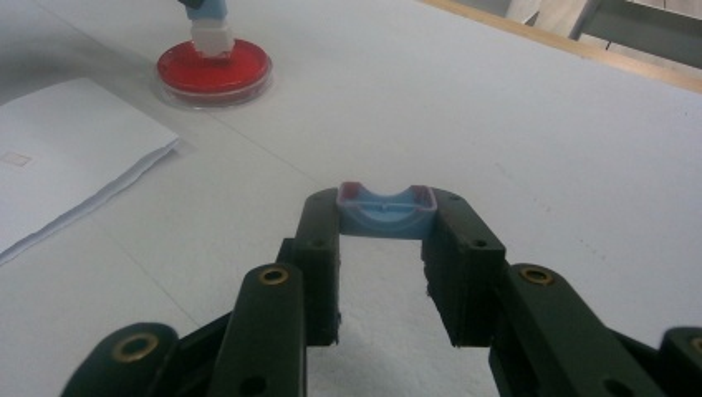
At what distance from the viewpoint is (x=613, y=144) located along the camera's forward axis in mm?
247

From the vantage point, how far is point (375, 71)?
29.1 centimetres

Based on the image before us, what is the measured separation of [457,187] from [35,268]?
0.678 ft

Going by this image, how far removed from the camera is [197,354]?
60 millimetres

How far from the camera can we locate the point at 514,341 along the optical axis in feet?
0.201

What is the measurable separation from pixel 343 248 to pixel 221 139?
10.8 cm

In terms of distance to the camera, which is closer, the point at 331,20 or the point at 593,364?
the point at 593,364

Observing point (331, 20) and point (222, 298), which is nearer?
point (222, 298)

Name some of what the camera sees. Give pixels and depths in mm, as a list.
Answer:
- paper (73,149): 193 mm
- blue cap (384,209): 84 mm
- stamp (209,33): 234 mm

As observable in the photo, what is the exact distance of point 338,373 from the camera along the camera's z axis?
5.28 inches

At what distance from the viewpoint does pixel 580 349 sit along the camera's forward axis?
0.155ft

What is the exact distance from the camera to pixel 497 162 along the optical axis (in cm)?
22.4

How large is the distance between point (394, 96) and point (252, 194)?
5.35 inches

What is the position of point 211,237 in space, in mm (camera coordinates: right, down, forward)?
(-66, 19, 171)

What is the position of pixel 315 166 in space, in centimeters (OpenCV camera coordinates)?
(-2.0, -1.8, 21.0)

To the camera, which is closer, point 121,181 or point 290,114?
point 121,181

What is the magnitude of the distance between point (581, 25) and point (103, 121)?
1.720 meters

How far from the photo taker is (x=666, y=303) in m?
0.165
